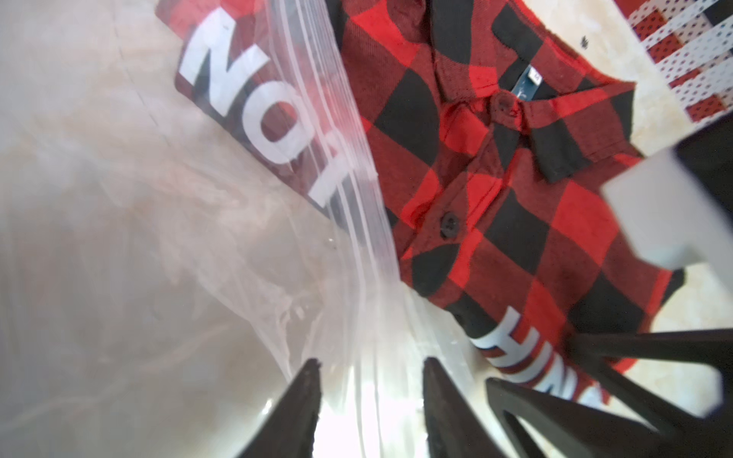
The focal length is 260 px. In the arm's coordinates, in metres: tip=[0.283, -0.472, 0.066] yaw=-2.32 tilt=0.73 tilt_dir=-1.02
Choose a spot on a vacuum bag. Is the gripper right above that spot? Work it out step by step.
Vacuum bag: at (179, 297)
Spot straight below the gripper: (348, 343)
Error right in the image: about -0.088 m
Error up in the image: about 0.024 m
Image right, in the arm's axes = (cos(yaw), sin(yaw)) = (cos(-2.32), sin(-2.32)) = (-0.681, -0.732)
Image up, in the arm's axes = (-sin(yaw), cos(yaw)) = (0.732, -0.681)
Move = error right * image right + error up * image up = -0.088 * (-0.681, -0.732) + 0.024 * (0.732, -0.681) = (0.077, 0.048) m
Goal = tip + move = (0.283, -0.472) + (0.077, 0.048) = (0.360, -0.424) m
Distance to move = sqrt(0.077^2 + 0.048^2) = 0.091 m
Lined up (within 0.02 m)? 0.091 >= 0.02, so no
